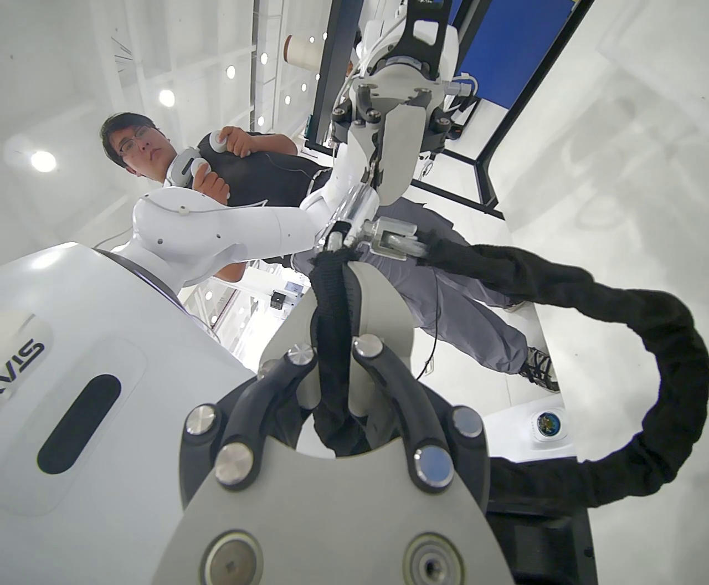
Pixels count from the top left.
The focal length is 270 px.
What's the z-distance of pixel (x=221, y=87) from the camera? roughly 3.501 m
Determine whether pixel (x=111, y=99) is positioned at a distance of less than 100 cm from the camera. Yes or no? no
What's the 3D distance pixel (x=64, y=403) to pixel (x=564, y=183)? roughly 0.587 m
